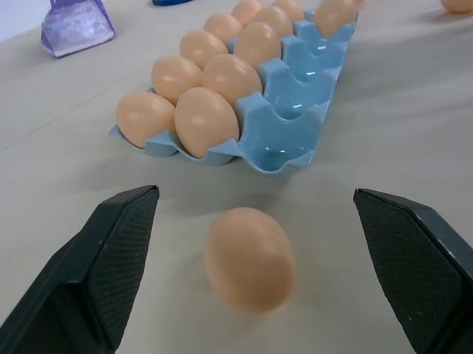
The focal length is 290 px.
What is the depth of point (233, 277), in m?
0.113
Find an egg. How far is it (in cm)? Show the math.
Location: (248, 254)
Edges: (234, 208), (264, 311)
Size in pixels = sqrt((264 - 234)^2 + (311 - 208)^2) = 107 px
True size ≈ 4.5 cm
Distance = focal length * true size / size in pixels = 290 * 4.5 / 107 = 12.2 cm
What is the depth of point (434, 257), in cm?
6.4
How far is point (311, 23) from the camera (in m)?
0.288
